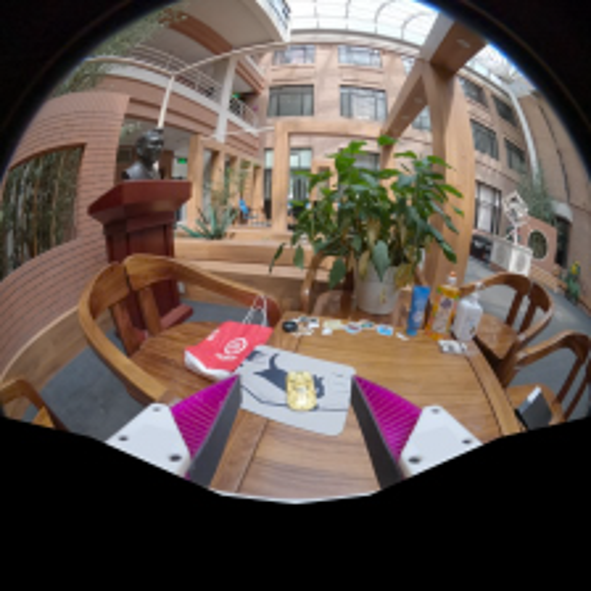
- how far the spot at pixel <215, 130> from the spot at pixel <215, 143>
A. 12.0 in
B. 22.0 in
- B. 22.0 in
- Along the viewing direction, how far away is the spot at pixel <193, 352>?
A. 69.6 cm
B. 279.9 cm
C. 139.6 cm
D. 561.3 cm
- A. 69.6 cm
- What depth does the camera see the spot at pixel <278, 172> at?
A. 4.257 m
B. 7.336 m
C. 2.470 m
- A. 4.257 m
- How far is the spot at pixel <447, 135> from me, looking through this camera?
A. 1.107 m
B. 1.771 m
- A. 1.107 m
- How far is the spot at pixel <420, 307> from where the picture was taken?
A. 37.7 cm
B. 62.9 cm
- B. 62.9 cm
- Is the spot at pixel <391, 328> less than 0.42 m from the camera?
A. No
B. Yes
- A. No
